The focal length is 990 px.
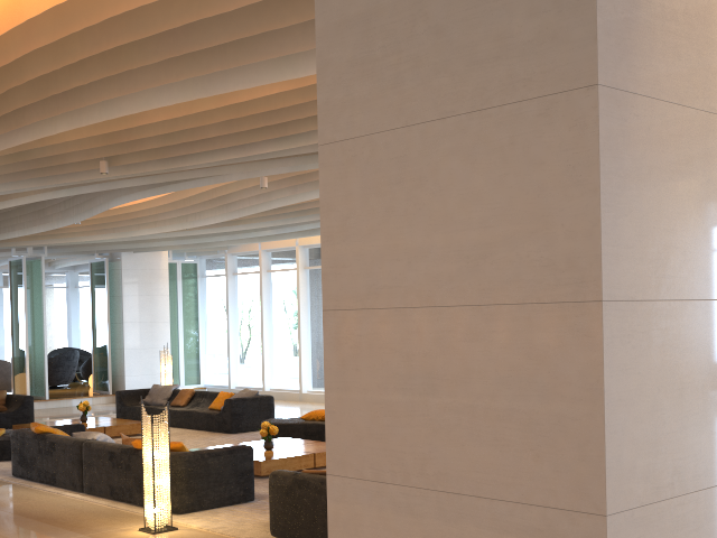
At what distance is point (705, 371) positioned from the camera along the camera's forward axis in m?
3.25

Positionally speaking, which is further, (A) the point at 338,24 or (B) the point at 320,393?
(B) the point at 320,393

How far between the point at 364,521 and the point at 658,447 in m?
1.13

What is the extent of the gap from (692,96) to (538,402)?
113cm

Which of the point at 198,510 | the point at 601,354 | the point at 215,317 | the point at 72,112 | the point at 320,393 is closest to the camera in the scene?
the point at 601,354

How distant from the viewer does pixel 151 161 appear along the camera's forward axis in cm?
1096

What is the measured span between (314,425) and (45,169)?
5283mm

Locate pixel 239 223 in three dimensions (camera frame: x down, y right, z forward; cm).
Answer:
(-81, -216, 1813)

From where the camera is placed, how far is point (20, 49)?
7498 millimetres

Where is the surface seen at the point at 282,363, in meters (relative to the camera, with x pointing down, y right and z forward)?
(2.21, -1.76, 23.06)

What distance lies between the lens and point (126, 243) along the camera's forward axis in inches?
860

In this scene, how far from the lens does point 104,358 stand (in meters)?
23.4

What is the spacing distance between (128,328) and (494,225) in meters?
21.0

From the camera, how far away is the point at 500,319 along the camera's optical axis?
3144 millimetres

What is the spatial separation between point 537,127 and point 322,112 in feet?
3.35

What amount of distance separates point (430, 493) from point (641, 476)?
2.41 ft

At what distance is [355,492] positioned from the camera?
3.63 m

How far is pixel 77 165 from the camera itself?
11423mm

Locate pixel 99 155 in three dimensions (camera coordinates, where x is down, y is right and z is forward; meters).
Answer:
(-1.24, -2.84, 11.03)

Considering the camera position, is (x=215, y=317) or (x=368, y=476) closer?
(x=368, y=476)

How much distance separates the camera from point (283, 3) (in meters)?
6.32

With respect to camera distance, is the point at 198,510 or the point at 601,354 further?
the point at 198,510

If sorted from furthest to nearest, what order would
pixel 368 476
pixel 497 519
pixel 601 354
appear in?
pixel 368 476 → pixel 497 519 → pixel 601 354
